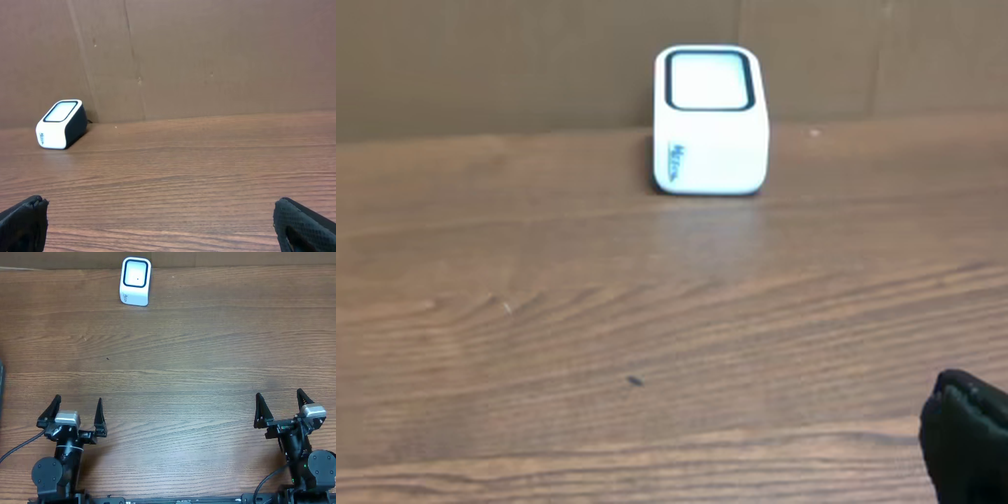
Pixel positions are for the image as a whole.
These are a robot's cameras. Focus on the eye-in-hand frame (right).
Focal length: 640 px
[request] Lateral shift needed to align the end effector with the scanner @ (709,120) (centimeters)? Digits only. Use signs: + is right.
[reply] 7
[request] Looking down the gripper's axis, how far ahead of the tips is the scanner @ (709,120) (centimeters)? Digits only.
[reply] 39
